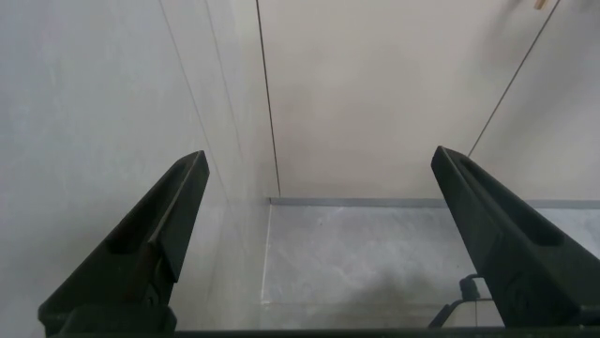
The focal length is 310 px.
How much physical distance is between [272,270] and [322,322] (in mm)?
163

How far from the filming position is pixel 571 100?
0.616 metres

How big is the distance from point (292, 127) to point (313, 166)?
0.146 meters

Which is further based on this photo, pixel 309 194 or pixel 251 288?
pixel 309 194

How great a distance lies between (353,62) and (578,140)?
577 mm

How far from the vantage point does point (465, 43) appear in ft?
1.736

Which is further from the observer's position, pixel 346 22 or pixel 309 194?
pixel 309 194

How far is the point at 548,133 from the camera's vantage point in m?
0.688

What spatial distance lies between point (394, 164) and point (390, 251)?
8.59 inches

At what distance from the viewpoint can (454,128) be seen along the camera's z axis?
67.4cm

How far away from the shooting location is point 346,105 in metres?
0.647

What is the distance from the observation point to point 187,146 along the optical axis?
28.7cm

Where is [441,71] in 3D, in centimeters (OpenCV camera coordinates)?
(26.7, -19.2, 57.2)

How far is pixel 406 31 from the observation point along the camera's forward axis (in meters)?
0.520

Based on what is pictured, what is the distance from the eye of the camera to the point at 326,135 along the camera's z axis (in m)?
0.717

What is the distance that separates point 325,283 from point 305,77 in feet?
1.532

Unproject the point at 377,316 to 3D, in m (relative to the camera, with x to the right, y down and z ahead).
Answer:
(0.172, 0.319, 0.675)

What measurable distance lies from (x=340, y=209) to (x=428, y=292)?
0.943 ft

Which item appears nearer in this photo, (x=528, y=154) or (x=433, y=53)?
(x=433, y=53)

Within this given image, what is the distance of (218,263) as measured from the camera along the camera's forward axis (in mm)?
385

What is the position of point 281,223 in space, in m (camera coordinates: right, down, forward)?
(-0.049, 0.134, 0.813)
